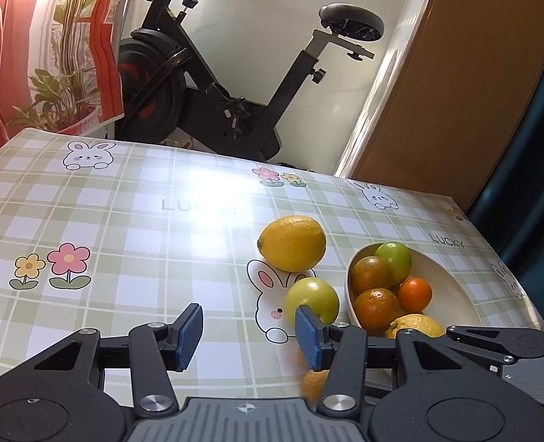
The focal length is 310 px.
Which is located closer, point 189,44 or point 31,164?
point 31,164

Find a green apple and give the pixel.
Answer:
[311,301]

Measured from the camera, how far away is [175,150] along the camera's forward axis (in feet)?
1.417

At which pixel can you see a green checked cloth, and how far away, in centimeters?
[108, 227], 27.5 centimeters

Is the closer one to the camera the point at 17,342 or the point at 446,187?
the point at 17,342

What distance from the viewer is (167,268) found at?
263 mm

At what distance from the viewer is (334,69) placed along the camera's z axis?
1112 millimetres

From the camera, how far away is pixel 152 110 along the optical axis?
3.513 feet

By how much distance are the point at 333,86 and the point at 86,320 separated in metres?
1.200

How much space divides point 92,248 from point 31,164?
185mm

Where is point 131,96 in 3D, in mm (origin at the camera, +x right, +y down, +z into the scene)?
(-532, -487, 1052)

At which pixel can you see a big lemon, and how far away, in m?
(292, 242), 0.275 m

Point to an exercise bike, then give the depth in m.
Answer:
[249,135], 1.066 m

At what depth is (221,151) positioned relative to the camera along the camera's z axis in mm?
1140

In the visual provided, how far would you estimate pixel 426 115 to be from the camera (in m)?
0.596

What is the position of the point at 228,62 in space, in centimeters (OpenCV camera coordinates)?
(-17.3, -67.5, 120.0)

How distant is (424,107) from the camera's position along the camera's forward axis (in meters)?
0.589

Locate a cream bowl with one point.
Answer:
[458, 294]

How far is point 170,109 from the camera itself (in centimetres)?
105.6

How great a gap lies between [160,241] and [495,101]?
70.7 cm

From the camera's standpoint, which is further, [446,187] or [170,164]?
[446,187]

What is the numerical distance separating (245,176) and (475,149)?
0.543 meters
